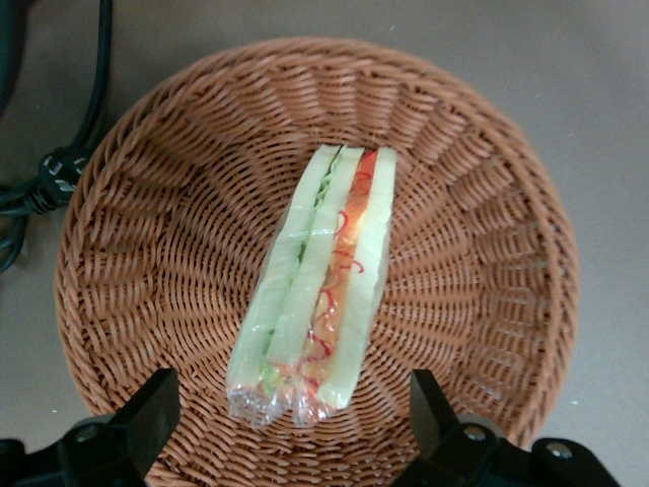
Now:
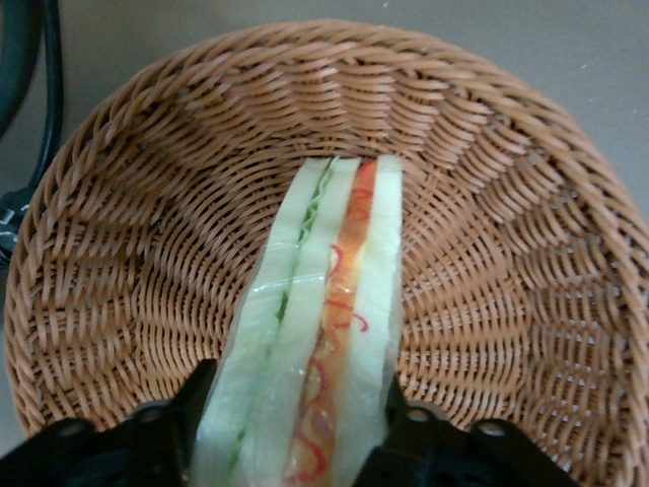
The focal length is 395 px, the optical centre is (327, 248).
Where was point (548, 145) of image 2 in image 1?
[505, 152]
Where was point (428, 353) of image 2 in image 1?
[402, 307]
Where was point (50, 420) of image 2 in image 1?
[87, 342]
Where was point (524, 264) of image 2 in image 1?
[481, 243]
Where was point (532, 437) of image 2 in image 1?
[476, 378]
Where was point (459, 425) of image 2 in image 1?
[421, 368]
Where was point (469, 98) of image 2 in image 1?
[452, 111]
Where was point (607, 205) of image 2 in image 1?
[542, 200]
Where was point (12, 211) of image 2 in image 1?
[61, 164]
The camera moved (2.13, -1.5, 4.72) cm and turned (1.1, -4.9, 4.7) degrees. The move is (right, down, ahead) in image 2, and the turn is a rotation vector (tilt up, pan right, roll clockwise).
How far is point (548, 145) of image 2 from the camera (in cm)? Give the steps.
In image 1: (505, 152)
Lens distortion: small
Corrected for the turn = (505, 152) rotated by (-1.1, 4.9, -4.7) degrees = (538, 140)
Disparity in x = 538 - 548 = -10 px
Pixels from centre = 538 - 327 = 211 px
Depth = (focal length * move right - pixels from centre * move ahead) / disparity = (395 * 2.13 - 211 * 4.72) / (-10) = (841.35 - 995.92) / (-10) = -154.57 / (-10) = 15.5 cm
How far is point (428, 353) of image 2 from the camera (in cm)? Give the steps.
In image 1: (402, 307)
Lens distortion: small
Corrected for the turn = (402, 307) rotated by (-1.1, 4.9, -4.7) degrees = (443, 308)
Disparity in y = 308 - 353 = -45 px
Pixels from centre = 308 - 248 = 60 px
Depth = (focal length * move down - pixels from centre * move ahead) / disparity = (395 * (-1.5) - 60 * 4.72) / (-45) = (-592.5 - 283.2) / (-45) = -875.7 / (-45) = 19.5 cm
